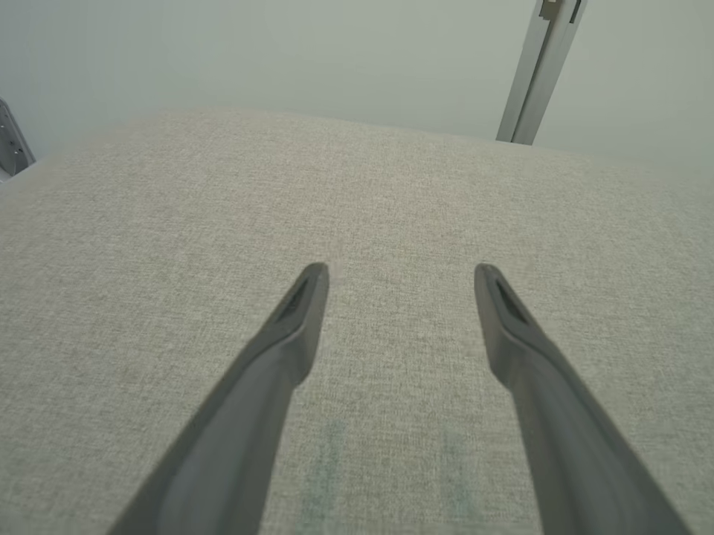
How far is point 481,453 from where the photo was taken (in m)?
0.151

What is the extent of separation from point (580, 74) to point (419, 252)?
591 millimetres

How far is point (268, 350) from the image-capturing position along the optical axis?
0.254 feet

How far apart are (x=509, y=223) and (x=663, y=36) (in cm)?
58.4

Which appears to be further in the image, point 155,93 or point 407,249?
point 155,93

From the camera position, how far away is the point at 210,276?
21.1 centimetres

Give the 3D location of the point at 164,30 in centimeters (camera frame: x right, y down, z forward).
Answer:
(-31.8, -39.5, 60.1)

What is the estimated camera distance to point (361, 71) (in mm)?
617

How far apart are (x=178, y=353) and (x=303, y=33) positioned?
0.592m

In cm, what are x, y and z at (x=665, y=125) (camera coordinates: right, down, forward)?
(57.9, -26.8, 60.5)

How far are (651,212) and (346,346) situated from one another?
0.292 m

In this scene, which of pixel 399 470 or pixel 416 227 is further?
pixel 416 227

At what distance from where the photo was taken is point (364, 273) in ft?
0.710

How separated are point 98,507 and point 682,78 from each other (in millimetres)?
887

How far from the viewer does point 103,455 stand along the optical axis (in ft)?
0.480

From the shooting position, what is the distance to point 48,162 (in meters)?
0.317

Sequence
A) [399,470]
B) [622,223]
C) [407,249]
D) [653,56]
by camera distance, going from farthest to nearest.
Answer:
1. [653,56]
2. [622,223]
3. [407,249]
4. [399,470]

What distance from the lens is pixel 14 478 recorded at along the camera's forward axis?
0.459ft

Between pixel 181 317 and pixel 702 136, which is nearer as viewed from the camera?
pixel 181 317

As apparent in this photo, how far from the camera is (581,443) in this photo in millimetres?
59

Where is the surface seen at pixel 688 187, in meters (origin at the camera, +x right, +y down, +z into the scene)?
(0.340, -0.082, 0.330)

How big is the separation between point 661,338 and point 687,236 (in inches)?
5.21

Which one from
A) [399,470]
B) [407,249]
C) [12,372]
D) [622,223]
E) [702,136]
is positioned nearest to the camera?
[399,470]
